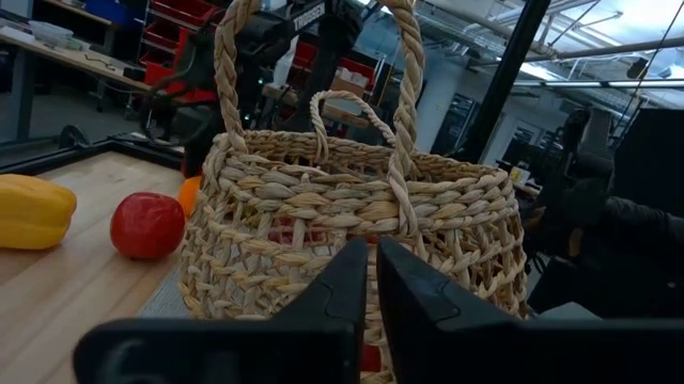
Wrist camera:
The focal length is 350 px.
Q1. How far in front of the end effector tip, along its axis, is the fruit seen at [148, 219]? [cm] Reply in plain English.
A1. Something like 25.0 cm.

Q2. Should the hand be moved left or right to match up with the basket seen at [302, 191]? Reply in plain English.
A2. I'd say left.

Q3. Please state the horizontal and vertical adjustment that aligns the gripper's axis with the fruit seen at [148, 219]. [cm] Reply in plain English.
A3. It's 22.8 cm left and 9.9 cm down.

